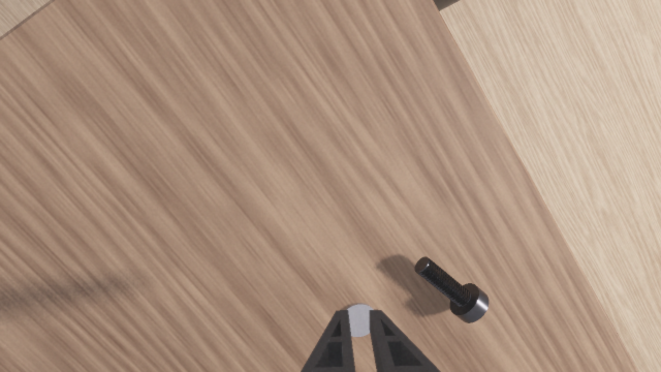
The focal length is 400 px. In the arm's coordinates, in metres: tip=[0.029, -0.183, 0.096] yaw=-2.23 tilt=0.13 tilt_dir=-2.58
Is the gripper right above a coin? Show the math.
Coin: at (358, 318)
Going straight down, the gripper lands at: (333, 250)
Error right in the picture ≈ 0.014 m
Error up in the picture ≈ -0.039 m
Picture right, in the arm's axes = (cos(yaw), sin(yaw)) = (cos(-2.23), sin(-2.23)) = (-0.612, -0.790)
Picture up, in the arm's axes = (-sin(yaw), cos(yaw)) = (0.790, -0.612)
Move = error right × picture right + error up × picture up = 0.014 × (-0.612, -0.790) + (-0.039) × (0.790, -0.612) = (-0.039, 0.013) m
Target = tip + move = (0.029, -0.183) + (-0.039, 0.013) = (-0.010, -0.170) m
Distance to move = √((-0.039)² + 0.013²) = 0.041 m
Lined up (within 0.02 m)? 0.041 ≥ 0.02, so no
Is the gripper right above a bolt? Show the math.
Bolt: at (463, 298)
Going straight down, the gripper lands at: (333, 250)
Error right in the picture ≈ 0.065 m
Error up in the picture ≈ -0.025 m
Picture right, in the arm's axes = (cos(yaw), sin(yaw)) = (cos(-2.23), sin(-2.23)) = (-0.612, -0.790)
Picture up, in the arm's axes = (-sin(yaw), cos(yaw)) = (0.790, -0.612)
Move = error right × picture right + error up × picture up = 0.065 × (-0.612, -0.790) + (-0.025) × (0.790, -0.612) = (-0.060, -0.036) m
Target = tip + move = (0.029, -0.183) + (-0.060, -0.036) = (-0.031, -0.219) m
Distance to move = √((-0.060)² + (-0.036)²) = 0.070 m
Lined up (within 0.02 m)? 0.070 ≥ 0.02, so no
